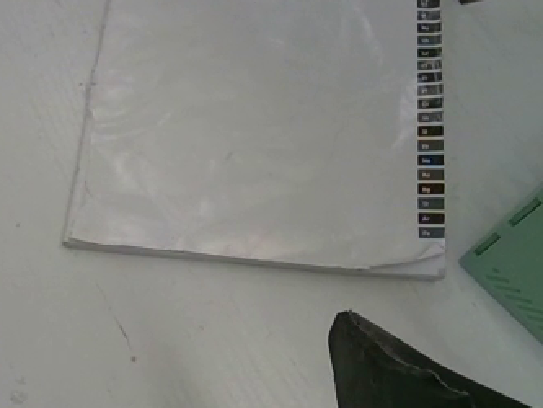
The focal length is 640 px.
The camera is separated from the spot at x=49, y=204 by 12 in.
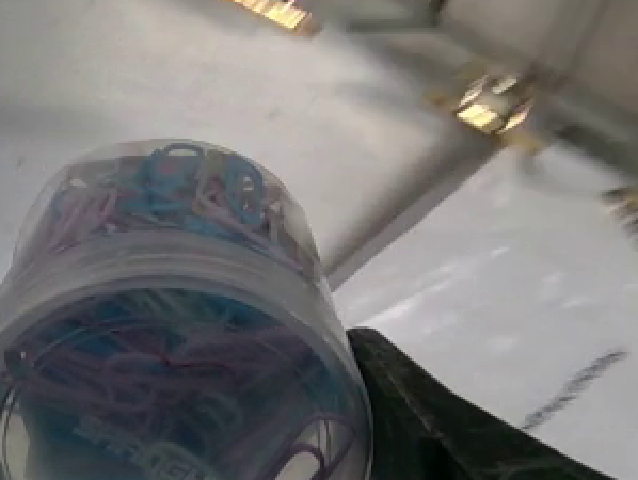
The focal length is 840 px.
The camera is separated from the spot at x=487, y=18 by 11 in.
